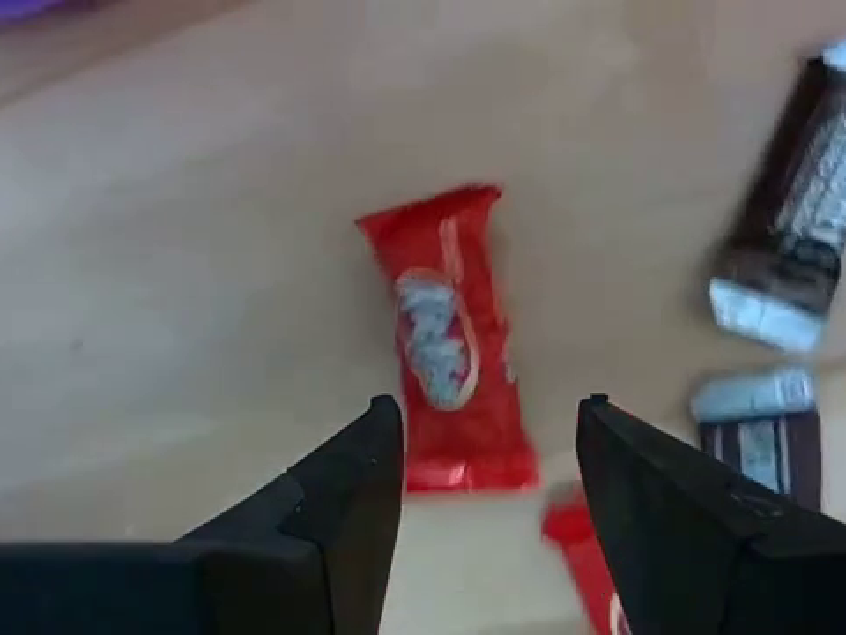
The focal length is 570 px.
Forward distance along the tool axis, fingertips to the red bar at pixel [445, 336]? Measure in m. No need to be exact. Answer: Approx. 0.04 m.
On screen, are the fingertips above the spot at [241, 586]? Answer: Yes.
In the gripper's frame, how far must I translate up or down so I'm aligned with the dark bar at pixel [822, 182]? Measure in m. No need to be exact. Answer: Up: 0.04 m.
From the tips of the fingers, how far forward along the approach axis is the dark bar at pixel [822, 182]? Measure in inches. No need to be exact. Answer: Approx. 2 in.
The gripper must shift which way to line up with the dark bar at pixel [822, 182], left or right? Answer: Right.
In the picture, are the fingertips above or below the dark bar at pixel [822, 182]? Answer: Below.
